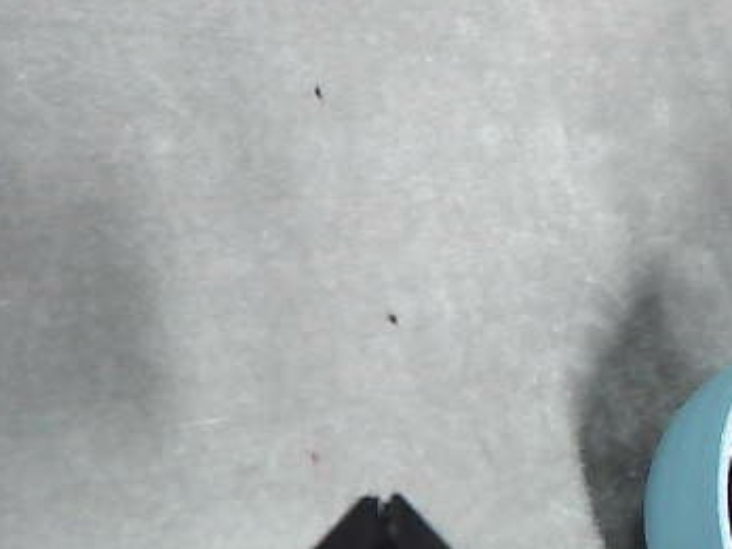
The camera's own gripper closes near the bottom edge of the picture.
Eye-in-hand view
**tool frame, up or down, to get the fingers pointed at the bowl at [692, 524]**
down

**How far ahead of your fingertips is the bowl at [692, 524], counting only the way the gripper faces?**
about 11.4 centimeters

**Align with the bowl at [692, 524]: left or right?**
right

